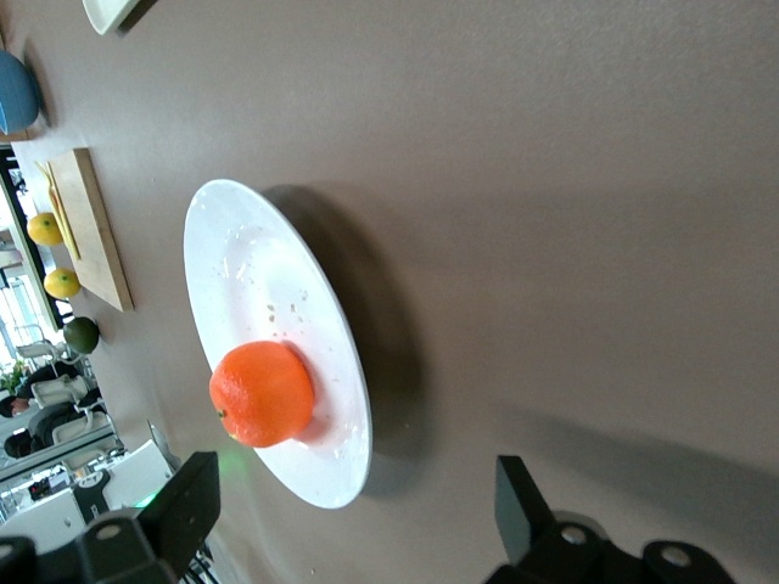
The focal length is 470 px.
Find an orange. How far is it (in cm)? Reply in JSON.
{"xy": [263, 393], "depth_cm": 30.0}
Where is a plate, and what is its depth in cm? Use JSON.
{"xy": [242, 268], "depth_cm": 34.7}
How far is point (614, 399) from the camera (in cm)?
17.1
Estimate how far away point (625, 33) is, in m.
0.135
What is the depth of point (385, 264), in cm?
24.3
